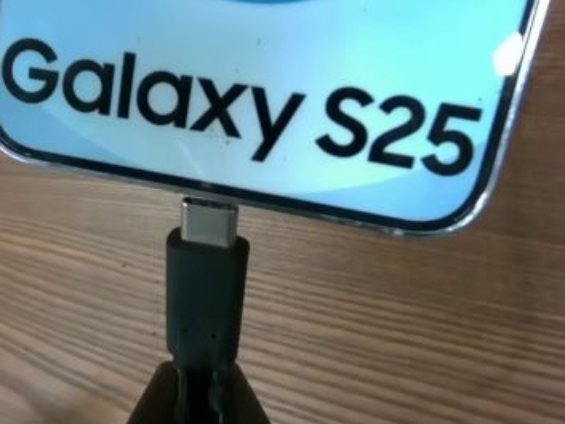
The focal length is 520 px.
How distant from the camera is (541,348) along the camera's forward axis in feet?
0.934

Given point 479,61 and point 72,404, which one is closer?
point 479,61

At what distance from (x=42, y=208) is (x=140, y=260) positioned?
0.103 metres

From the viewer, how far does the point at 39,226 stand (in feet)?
1.297

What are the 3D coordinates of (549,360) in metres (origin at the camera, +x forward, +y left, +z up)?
(0.283, -0.131, -0.074)

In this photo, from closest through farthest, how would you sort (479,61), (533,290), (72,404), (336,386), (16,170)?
1. (479,61)
2. (533,290)
3. (336,386)
4. (72,404)
5. (16,170)

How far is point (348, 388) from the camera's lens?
0.313m

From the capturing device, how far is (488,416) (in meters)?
0.291

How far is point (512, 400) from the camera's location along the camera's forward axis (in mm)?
288

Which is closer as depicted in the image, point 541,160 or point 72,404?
point 541,160

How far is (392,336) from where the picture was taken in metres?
0.307

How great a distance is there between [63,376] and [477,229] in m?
0.307

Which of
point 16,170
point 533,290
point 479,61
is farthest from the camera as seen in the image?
point 16,170

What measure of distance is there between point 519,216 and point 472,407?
103 mm

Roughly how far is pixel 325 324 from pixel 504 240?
0.351ft

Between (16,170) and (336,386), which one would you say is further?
(16,170)

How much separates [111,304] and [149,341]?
0.041m

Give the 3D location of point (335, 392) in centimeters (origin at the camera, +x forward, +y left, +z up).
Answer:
(31.6, -2.9, -10.6)

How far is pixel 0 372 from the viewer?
402 millimetres

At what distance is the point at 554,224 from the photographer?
28.5cm

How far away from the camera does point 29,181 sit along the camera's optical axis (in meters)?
0.401

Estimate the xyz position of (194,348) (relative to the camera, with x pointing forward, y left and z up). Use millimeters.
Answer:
(86, 15, -23)

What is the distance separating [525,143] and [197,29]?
10.20 inches
